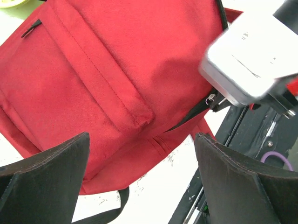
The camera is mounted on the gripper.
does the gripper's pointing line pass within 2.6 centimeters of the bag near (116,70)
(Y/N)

N.

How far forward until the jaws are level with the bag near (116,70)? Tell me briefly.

13.0 centimeters forward.

